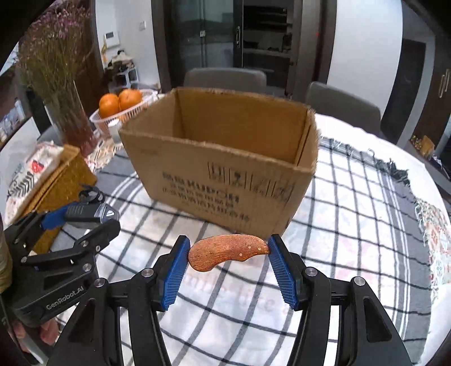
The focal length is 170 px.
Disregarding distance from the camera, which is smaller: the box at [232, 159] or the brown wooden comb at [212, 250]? The brown wooden comb.
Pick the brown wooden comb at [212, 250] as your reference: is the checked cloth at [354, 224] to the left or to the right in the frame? Right.
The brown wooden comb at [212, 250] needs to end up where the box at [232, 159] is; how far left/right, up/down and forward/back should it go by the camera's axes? Right by 1.4 centimetres, then up by 6.5 centimetres, then forward by 3.9 centimetres.
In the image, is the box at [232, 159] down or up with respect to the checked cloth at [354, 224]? Up.
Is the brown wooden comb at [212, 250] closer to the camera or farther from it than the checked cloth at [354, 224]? Closer.
